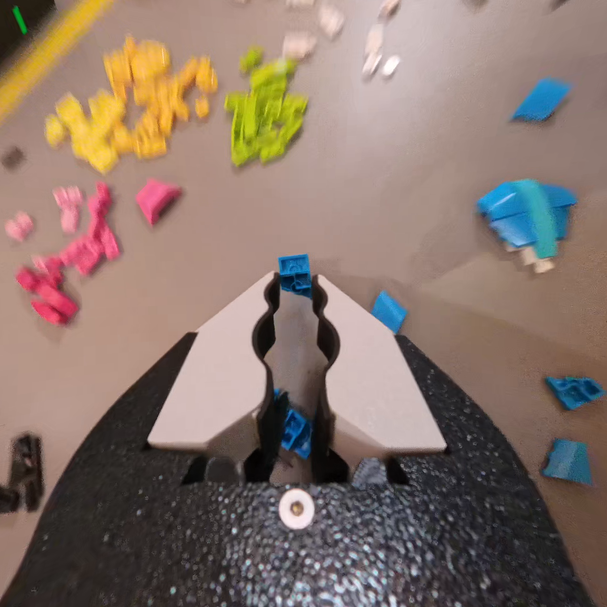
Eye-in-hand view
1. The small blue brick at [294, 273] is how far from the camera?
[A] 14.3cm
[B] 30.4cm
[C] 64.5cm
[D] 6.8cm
[A] 14.3cm
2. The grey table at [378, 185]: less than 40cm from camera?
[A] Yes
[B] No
[A] Yes
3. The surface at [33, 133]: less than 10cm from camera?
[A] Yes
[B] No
[B] No
